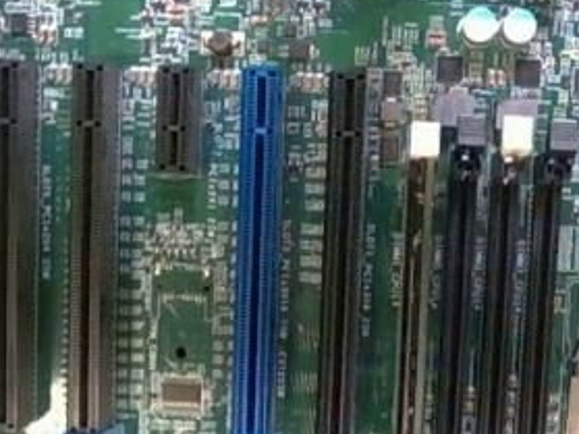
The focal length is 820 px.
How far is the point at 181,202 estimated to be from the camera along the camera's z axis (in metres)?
0.204

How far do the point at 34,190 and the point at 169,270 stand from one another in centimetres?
3.8

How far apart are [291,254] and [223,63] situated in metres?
0.049

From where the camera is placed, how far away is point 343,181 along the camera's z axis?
0.633 ft

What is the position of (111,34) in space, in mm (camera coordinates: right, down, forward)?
(-43, -44, 206)

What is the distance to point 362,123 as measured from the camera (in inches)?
7.55

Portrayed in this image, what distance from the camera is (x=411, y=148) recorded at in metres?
0.182

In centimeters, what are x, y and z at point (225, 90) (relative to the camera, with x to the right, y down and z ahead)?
(-1.5, -3.0, 20.3)

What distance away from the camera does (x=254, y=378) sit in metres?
0.196

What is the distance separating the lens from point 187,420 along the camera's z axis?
0.672ft

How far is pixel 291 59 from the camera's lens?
0.658ft

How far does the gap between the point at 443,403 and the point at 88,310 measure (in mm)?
89

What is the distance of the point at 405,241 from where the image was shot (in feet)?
0.646

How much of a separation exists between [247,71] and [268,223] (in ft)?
0.116

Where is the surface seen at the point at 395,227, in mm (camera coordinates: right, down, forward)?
(26, 3, 198)

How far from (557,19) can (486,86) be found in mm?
23

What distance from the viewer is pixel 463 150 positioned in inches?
7.17

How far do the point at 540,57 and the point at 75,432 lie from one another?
0.144 metres
